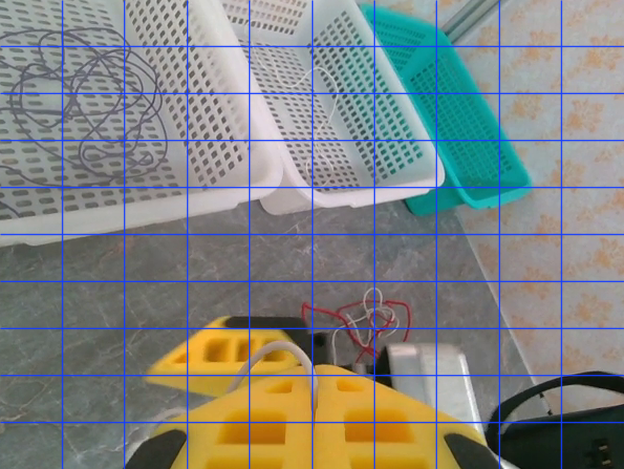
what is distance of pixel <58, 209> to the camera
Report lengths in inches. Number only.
13.1

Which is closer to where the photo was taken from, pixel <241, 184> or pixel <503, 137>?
pixel <241, 184>

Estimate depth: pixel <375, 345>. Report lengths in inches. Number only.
19.0

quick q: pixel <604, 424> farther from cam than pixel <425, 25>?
No.

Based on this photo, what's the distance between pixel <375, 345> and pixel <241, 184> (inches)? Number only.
9.8

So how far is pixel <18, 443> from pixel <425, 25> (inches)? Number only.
31.3

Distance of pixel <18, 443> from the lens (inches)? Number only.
10.4

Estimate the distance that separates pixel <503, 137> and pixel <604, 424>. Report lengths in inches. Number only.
25.7

